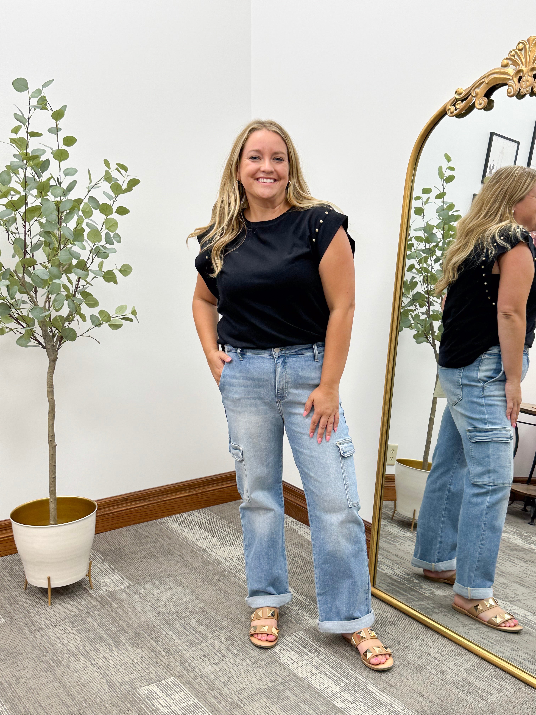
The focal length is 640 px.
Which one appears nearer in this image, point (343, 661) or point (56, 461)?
point (343, 661)

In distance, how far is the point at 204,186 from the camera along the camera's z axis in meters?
2.68

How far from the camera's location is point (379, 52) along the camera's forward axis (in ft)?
7.06

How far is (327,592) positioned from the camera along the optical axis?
178cm

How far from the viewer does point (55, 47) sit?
225 centimetres

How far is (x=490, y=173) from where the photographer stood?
1.67 m

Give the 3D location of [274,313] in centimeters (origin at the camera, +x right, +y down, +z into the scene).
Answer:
(2, -12, 170)

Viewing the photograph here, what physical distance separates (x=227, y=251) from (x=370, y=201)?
696mm

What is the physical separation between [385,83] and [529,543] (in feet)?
4.92

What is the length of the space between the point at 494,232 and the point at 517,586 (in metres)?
0.92

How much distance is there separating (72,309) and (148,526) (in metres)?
1.05

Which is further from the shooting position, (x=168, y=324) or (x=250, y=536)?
(x=168, y=324)

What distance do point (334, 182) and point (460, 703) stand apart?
1716mm

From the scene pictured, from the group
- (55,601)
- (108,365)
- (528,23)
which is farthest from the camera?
(108,365)

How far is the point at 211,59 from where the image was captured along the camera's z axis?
2.63 metres

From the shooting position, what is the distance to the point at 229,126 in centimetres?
273

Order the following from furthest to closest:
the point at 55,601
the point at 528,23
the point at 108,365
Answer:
1. the point at 108,365
2. the point at 55,601
3. the point at 528,23

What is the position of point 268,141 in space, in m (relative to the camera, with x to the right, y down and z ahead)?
(0.00, -0.57, 1.69)

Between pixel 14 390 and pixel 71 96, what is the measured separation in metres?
1.08

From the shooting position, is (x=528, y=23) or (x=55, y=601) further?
(x=55, y=601)

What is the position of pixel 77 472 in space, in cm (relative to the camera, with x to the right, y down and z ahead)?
(-74, 45, 250)

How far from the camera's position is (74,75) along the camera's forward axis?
2.30 m

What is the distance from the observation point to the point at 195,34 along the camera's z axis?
2.58 meters
